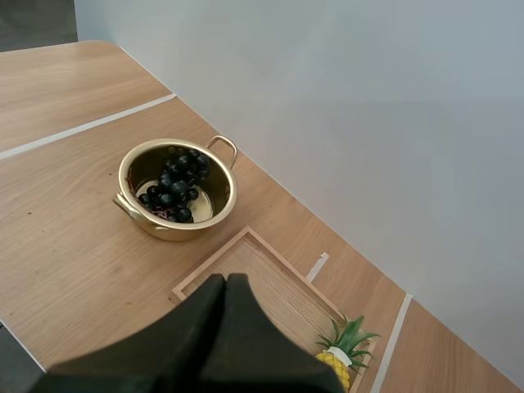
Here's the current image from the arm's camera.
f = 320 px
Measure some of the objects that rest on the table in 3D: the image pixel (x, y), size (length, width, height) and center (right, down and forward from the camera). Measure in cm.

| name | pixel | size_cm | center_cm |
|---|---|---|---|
| gold metal pot | [140, 169] | [16.2, 16.1, 9.3] | [-12.3, -0.9, 47.0] |

